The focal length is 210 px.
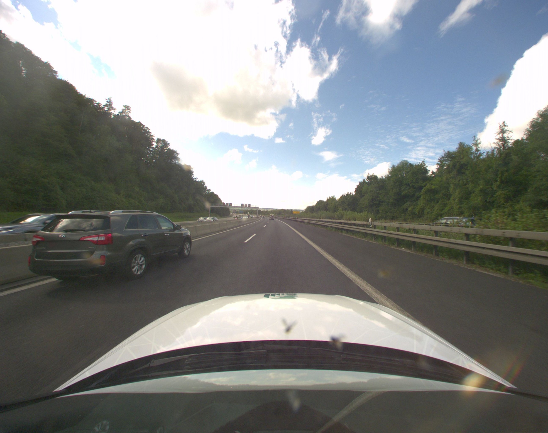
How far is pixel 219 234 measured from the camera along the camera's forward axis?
17597 millimetres

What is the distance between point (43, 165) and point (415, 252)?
2336 inches

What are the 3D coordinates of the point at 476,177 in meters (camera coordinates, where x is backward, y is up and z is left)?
(-28.95, 5.27, -28.00)

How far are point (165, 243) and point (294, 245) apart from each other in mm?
5963

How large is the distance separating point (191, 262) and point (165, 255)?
35.4 inches

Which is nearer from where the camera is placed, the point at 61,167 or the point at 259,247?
the point at 259,247

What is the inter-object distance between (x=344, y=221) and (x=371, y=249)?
1050cm

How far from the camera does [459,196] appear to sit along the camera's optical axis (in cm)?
2986

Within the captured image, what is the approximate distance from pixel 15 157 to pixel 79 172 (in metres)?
18.2

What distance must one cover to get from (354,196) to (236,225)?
50780 mm

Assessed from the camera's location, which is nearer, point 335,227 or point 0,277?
point 0,277

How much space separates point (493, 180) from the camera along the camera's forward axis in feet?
82.6

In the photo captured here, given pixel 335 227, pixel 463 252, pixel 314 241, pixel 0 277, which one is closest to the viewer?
pixel 0 277

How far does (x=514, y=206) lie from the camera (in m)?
23.2

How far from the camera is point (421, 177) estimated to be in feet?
133

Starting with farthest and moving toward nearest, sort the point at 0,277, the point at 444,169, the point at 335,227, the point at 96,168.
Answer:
the point at 96,168 > the point at 444,169 > the point at 335,227 > the point at 0,277

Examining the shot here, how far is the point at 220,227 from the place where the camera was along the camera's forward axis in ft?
78.5

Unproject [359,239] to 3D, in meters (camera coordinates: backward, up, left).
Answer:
(-12.72, -1.51, -5.04)

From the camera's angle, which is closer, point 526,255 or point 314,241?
point 526,255

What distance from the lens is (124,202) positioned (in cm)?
5916

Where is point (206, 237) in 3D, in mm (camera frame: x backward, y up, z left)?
(-15252, -1646, 5285)

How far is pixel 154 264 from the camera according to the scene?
5953 millimetres

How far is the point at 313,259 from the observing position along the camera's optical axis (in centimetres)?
715
